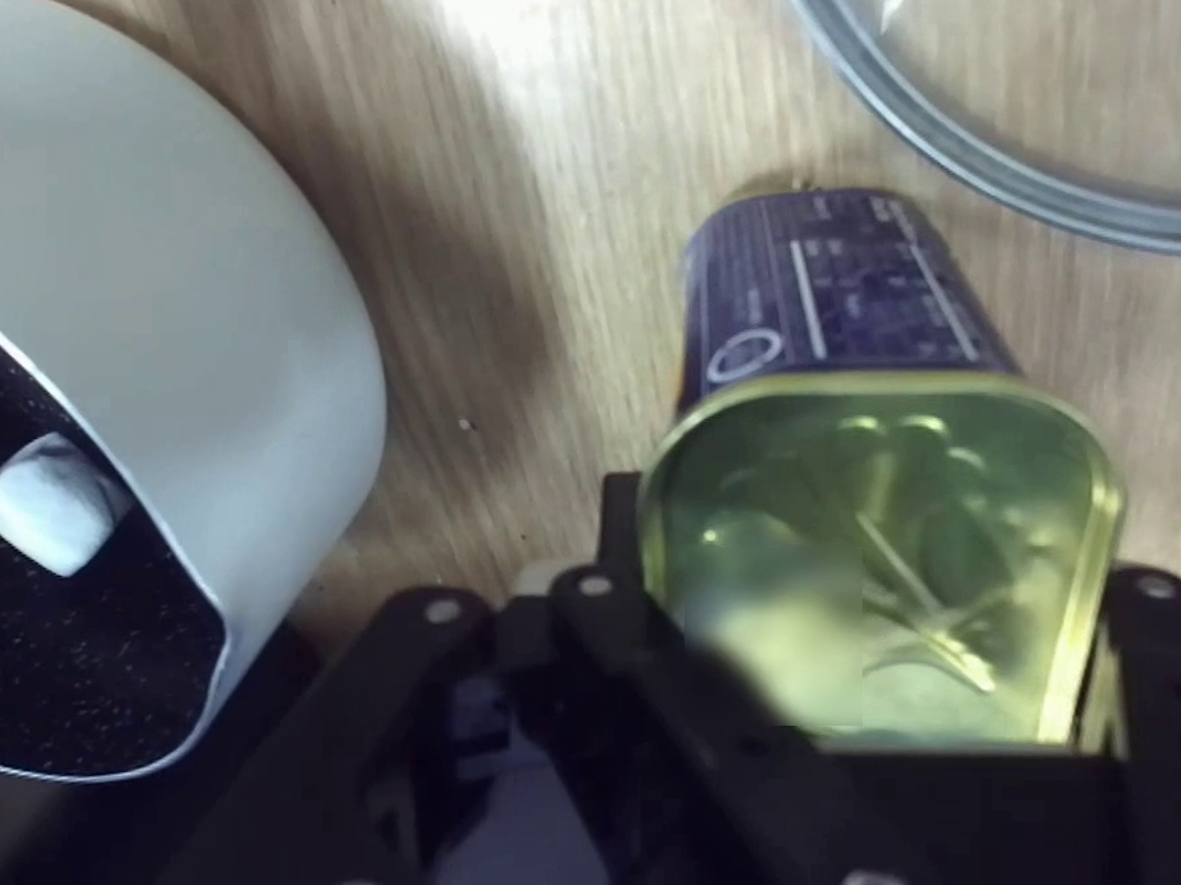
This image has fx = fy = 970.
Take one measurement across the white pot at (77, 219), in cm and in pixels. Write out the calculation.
True span ≈ 16.8 cm
Edge pixels: (88, 17), (88, 779)
Span in the image = 779 - 17 = 762 px
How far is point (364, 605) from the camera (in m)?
0.293
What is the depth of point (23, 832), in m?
0.239
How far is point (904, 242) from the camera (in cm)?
15.5
